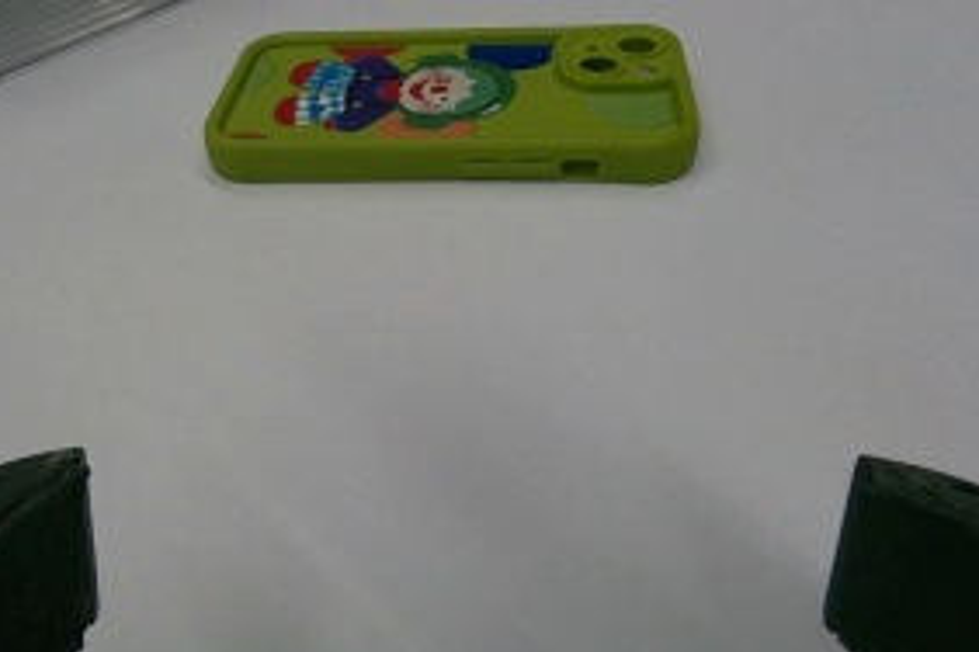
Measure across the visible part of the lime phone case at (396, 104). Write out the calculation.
True size ≈ 14.9 cm
Edges: (216, 104), (692, 104)
Size in the image = 692 - 216 = 476 px
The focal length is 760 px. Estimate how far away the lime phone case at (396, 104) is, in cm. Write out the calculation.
Distance = focal length * true size / size in the image = 760 * 14.9 / 476 = 23.8 cm
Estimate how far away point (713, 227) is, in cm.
20.7
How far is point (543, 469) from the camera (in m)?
0.163
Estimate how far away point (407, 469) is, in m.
0.166
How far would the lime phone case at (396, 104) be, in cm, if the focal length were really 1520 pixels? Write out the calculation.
Distance = focal length * true size / size in the image = 1520 * 14.9 / 476 = 47.6 cm
